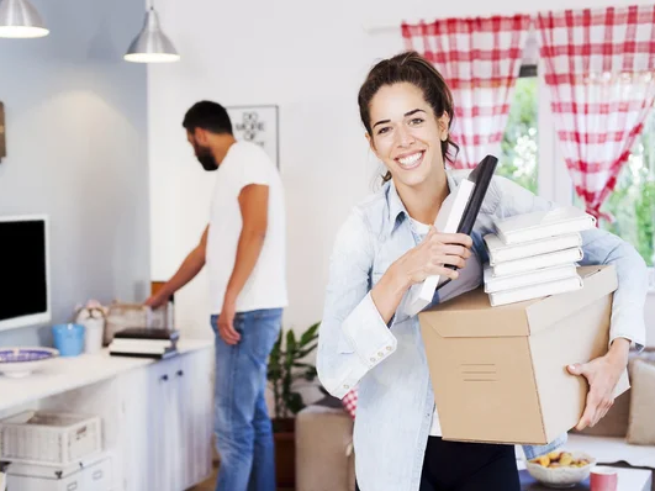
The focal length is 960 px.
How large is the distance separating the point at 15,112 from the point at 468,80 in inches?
76.5

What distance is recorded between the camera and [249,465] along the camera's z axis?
3.74m

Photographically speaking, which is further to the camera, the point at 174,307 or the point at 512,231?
the point at 174,307

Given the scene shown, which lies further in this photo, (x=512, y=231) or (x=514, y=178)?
(x=514, y=178)

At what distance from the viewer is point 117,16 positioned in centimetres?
452

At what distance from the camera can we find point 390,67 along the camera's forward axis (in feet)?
5.43

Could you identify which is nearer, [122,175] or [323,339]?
[323,339]

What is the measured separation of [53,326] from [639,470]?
2.31 metres

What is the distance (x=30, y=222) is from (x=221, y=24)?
5.18 feet

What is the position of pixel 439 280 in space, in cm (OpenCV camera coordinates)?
(17, 5, 150)

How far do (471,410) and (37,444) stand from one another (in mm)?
2350

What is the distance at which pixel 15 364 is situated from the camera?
11.0 feet

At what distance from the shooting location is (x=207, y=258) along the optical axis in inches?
150

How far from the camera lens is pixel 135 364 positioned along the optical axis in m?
3.74

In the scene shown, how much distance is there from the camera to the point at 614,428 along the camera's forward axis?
3835 millimetres

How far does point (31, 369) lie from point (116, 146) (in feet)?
4.75

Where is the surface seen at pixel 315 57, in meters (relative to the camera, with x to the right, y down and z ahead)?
(-0.06, -0.90, 4.61)

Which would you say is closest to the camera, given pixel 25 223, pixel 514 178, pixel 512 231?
pixel 512 231

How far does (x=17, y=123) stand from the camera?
3.83m

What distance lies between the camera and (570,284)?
1.46 metres

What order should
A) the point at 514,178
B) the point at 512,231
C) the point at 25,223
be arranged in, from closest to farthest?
the point at 512,231
the point at 25,223
the point at 514,178

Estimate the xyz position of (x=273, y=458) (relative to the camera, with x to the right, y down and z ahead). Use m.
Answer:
(-0.22, 0.86, 3.88)

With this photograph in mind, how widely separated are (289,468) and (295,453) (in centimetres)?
31
